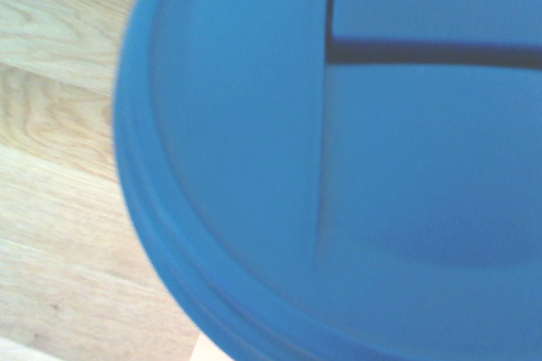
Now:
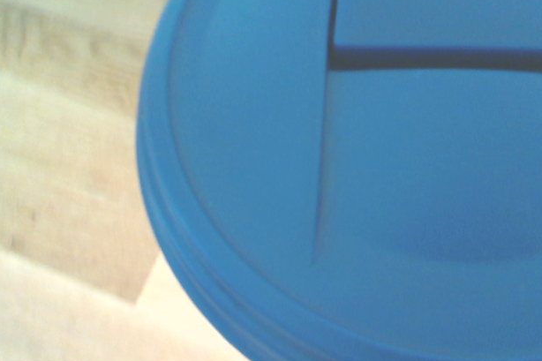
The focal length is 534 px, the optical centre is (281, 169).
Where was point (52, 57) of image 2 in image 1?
[62, 126]
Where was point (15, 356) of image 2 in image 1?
out of view
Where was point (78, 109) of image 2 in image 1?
[95, 183]
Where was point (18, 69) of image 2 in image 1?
[26, 140]
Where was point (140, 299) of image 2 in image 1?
out of view
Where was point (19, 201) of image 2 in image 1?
[39, 289]
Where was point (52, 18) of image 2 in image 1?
[58, 81]
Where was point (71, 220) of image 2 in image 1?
[97, 307]
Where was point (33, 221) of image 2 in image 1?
[56, 310]
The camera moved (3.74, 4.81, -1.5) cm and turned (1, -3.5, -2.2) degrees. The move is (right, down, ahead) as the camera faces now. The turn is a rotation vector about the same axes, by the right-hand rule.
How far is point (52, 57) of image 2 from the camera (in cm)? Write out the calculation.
In image 1: (62, 126)
Lens distortion: small
With the camera's turn undone = (62, 126) rotated by (-1, 3.5, 2.2) degrees = (101, 129)
Disparity in y = 129 - 57 = 72 px
Pixels from centre = 129 - 169 = -40 px
Depth = (focal length · move down - pixels from centre · move ahead) / disparity = (534 · 4.81 - (-40) · (-1.5)) / 72 = (2568.54 - 60) / 72 = 2508.54 / 72 = 34.8 cm
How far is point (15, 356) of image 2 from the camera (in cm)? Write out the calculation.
In image 1: out of view, so can't triangulate
Depth ≈ 29.2 cm
